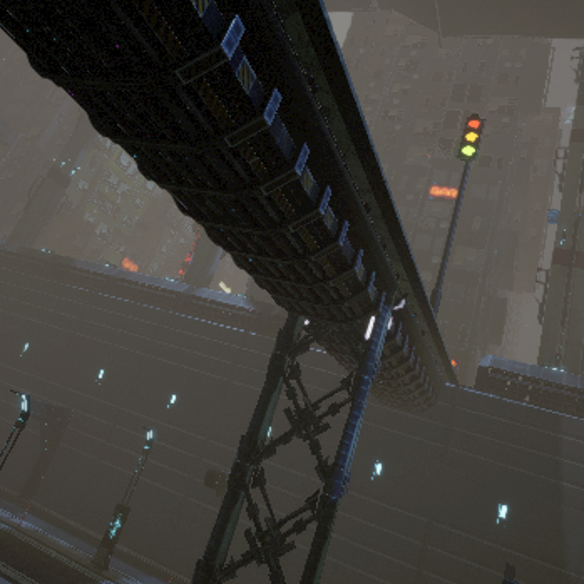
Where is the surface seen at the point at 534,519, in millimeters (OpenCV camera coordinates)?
(10390, 9448, 23827)

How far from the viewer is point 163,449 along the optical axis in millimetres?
30844

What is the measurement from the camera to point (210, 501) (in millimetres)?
28915

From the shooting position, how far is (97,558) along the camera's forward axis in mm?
24707

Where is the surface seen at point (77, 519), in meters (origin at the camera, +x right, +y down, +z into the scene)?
(-11.27, 11.75, 31.35)

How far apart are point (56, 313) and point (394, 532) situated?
2513 centimetres

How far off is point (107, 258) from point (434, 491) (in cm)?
5847

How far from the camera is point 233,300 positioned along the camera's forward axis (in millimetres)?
33645

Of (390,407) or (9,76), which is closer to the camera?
(390,407)

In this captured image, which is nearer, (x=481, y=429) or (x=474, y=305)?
(x=481, y=429)

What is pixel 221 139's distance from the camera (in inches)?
293

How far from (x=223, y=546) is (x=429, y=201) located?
1285 inches

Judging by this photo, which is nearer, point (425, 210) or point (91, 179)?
point (425, 210)

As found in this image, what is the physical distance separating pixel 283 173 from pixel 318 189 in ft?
4.54

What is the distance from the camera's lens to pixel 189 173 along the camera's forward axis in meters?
8.76

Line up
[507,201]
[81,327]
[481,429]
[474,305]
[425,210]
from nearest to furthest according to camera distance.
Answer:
1. [481,429]
2. [81,327]
3. [474,305]
4. [425,210]
5. [507,201]

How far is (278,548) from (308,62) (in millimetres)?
11406

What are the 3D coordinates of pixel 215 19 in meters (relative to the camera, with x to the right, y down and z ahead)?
(-0.93, -3.31, 6.11)

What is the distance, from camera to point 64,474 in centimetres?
3265

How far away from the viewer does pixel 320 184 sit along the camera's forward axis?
9790 mm

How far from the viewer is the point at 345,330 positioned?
15.5m

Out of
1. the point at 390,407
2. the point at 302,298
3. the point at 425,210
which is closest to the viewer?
the point at 302,298

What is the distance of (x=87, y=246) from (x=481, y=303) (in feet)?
161
